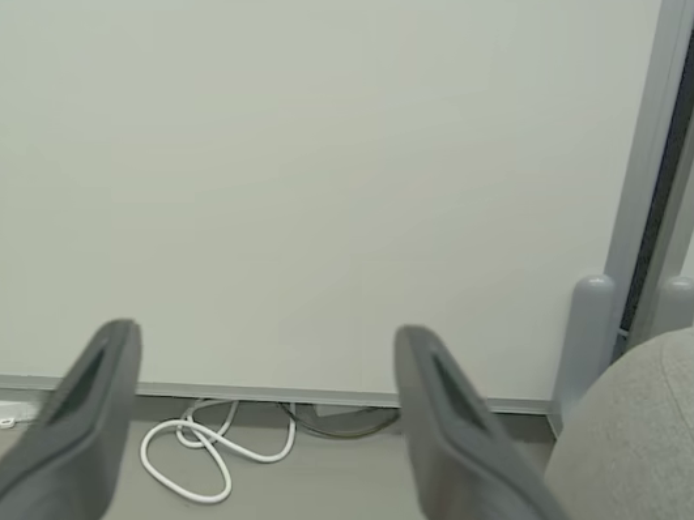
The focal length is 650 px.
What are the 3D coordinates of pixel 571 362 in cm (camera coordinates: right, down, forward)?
(24.5, 11.5, 72.9)

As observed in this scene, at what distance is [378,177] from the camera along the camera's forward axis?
0.65 meters

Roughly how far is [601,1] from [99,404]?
1.956 feet

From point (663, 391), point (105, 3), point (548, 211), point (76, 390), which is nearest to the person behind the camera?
point (76, 390)

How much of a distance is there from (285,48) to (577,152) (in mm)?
286

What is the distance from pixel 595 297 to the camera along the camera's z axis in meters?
0.69

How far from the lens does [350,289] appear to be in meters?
0.70

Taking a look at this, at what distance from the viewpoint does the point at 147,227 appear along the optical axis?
0.68m

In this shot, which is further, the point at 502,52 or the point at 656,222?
the point at 656,222

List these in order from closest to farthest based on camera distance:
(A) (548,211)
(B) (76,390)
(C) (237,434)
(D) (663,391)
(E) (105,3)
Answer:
(B) (76,390), (D) (663,391), (E) (105,3), (A) (548,211), (C) (237,434)

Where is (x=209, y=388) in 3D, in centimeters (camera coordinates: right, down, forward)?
(-17.1, 16.0, 77.0)

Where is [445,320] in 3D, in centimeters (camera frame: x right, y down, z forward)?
(10.4, 6.8, 71.3)

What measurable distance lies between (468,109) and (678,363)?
316mm

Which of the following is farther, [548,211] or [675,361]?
[548,211]

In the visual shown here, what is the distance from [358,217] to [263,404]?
1.083ft

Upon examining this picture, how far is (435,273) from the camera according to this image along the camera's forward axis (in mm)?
691

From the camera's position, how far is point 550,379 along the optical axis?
746 mm

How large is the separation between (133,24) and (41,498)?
0.60m

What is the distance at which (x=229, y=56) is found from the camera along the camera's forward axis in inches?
23.62

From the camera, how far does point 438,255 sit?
0.68 m

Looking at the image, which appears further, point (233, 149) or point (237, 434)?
point (237, 434)

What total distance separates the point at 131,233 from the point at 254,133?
0.589ft

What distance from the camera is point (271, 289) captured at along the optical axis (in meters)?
0.70
